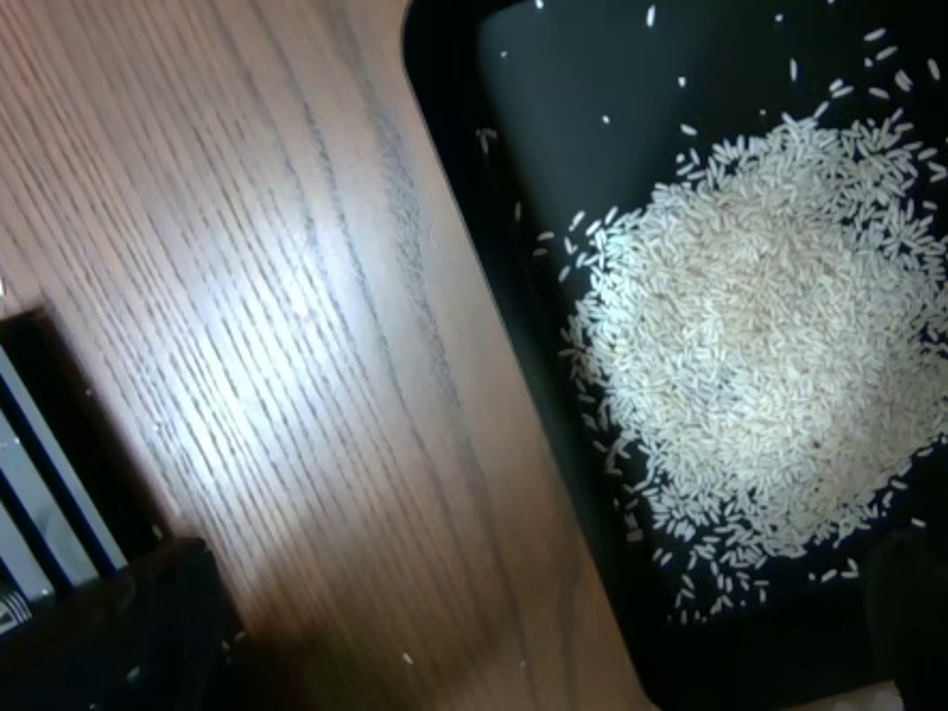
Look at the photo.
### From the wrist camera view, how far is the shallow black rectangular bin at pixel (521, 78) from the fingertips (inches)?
Around 7.1 in.

